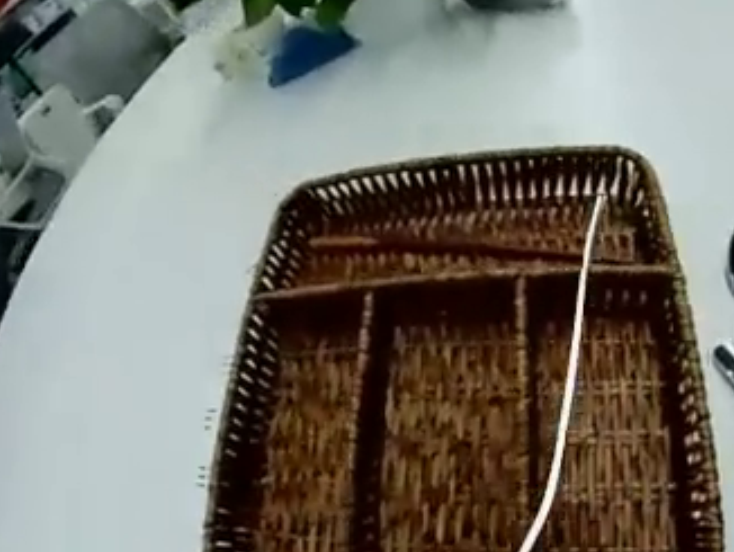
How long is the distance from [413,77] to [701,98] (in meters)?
0.293

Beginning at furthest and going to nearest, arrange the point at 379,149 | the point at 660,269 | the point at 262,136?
the point at 262,136
the point at 379,149
the point at 660,269

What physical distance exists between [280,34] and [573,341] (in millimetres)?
559

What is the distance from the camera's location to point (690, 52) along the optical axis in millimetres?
390

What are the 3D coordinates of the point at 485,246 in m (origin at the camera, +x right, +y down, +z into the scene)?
(0.077, -0.020, 0.308)

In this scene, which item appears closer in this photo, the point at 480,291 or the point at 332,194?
the point at 480,291

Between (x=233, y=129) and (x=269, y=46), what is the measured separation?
0.434ft

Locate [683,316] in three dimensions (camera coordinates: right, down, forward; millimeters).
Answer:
(148, 14, 188)

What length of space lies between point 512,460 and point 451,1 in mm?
628

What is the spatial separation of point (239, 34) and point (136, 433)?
19.98 inches

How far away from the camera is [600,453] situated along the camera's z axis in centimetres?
20.9

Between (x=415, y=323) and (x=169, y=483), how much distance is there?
0.219 meters

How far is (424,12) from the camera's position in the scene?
52.9 cm

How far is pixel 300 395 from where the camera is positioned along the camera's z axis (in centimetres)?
29.7

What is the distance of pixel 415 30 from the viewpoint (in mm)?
545

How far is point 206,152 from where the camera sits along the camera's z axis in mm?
566

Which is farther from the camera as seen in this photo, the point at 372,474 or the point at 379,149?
the point at 379,149

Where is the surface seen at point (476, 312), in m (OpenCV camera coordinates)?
(0.064, 0.021, 0.274)

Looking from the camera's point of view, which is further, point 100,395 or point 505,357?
point 100,395

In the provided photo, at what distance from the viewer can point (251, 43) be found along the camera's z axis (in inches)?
23.48

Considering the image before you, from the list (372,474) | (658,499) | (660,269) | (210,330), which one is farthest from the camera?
(210,330)

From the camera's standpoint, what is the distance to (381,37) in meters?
0.552

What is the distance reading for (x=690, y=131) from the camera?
1.062 feet
